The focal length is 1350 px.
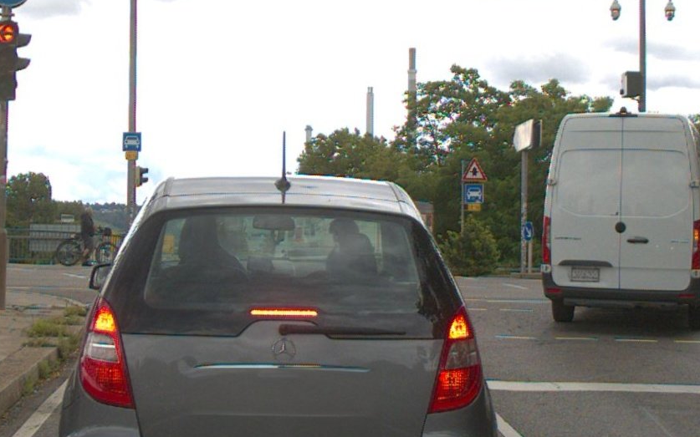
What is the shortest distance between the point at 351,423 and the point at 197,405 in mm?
580

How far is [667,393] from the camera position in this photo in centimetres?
1100

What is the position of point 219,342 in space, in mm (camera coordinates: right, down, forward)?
(-490, 443, 5056)

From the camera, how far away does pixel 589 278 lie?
16.3 meters

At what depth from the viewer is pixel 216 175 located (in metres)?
6.30

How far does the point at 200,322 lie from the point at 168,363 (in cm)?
20

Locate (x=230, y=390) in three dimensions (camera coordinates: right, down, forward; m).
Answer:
(-0.46, 0.62, 5.13)

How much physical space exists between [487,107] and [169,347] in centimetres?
6837

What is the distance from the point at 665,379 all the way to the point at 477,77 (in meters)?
64.9

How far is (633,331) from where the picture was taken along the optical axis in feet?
54.4

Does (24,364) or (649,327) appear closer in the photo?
(24,364)

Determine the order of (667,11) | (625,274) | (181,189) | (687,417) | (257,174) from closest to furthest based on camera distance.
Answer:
1. (181,189)
2. (257,174)
3. (687,417)
4. (625,274)
5. (667,11)

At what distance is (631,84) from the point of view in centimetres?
2956

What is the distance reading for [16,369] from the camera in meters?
10.1

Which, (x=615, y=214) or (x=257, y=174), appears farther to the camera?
(x=615, y=214)

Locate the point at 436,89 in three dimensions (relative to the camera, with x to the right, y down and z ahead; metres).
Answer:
(4.82, -6.81, 74.84)

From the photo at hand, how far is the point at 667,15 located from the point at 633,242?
48.6ft

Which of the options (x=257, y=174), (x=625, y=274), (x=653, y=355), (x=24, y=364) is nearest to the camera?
(x=257, y=174)

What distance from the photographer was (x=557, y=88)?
61651mm

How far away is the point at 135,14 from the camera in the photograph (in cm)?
4600

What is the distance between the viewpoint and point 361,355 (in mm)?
5059

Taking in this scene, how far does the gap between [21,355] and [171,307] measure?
19.9 ft

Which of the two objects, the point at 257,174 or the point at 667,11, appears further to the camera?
the point at 667,11
